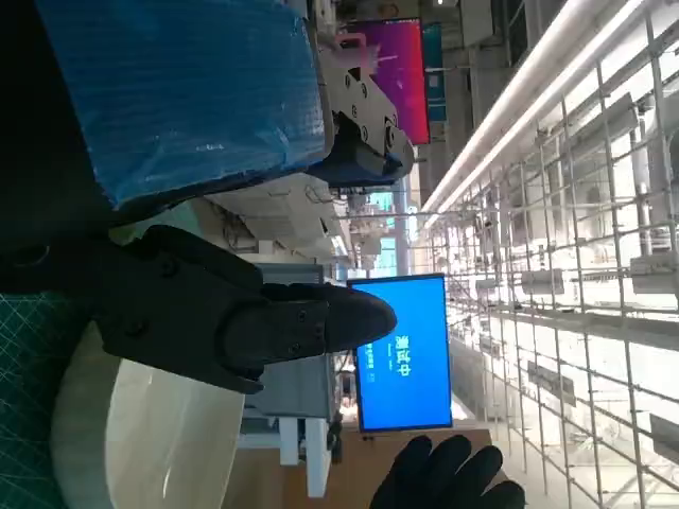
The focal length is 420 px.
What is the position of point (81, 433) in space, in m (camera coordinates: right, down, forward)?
(-0.136, 0.093, 0.218)

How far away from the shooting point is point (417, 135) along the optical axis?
202.0cm

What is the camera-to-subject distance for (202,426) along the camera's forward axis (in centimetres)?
43.2

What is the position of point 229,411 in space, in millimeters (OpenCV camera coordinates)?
(-116, 166, 444)

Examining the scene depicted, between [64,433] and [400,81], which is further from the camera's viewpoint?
[400,81]

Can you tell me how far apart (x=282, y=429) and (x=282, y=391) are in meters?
0.160

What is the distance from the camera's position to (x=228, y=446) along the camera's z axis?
1.386 ft

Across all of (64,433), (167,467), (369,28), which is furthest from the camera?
(369,28)

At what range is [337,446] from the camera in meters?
1.576

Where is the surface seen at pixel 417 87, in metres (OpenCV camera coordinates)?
(0.370, -0.792, 1.934)

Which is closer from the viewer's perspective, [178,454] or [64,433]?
[64,433]

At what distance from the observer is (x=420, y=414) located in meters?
1.407

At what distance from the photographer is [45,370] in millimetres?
243

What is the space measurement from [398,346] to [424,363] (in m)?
0.106

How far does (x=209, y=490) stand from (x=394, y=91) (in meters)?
1.849

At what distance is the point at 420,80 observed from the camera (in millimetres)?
1925

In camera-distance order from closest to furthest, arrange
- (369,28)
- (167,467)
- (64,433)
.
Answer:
(64,433) → (167,467) → (369,28)

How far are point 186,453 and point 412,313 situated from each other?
108.9 centimetres

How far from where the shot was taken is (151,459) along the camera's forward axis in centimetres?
35.7

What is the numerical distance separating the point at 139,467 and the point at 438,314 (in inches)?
46.98

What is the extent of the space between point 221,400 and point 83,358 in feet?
0.731

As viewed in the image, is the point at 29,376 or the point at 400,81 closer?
the point at 29,376

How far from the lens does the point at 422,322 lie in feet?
4.652
